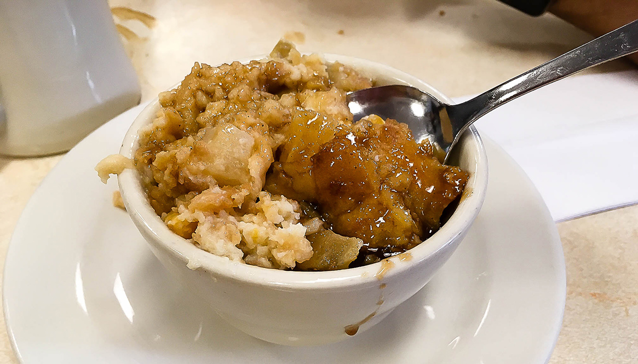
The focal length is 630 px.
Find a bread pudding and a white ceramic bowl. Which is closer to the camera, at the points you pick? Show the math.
Bread pudding: pixel (287, 166), depth ≈ 17.6 cm
White ceramic bowl: pixel (308, 292), depth ≈ 15.2 cm
Compare the depths: 15.2 < 17.6
Closer: white ceramic bowl
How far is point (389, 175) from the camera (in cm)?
17.8
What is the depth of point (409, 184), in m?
0.180
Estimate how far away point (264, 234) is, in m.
0.158
